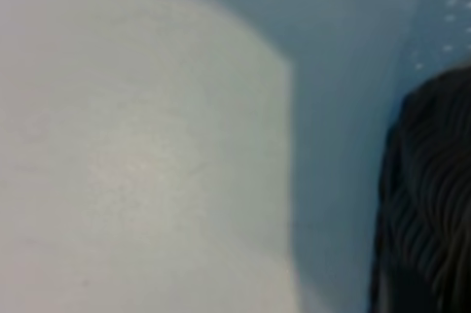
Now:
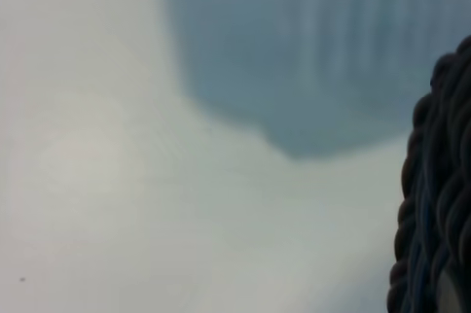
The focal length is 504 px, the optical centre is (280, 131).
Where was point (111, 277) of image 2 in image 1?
out of view
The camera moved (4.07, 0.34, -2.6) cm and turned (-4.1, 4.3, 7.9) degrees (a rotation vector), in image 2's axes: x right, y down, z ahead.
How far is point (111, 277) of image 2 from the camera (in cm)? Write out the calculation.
Same point in image 1: out of view, so can't triangulate
Depth by eye ≈ 23.4 cm
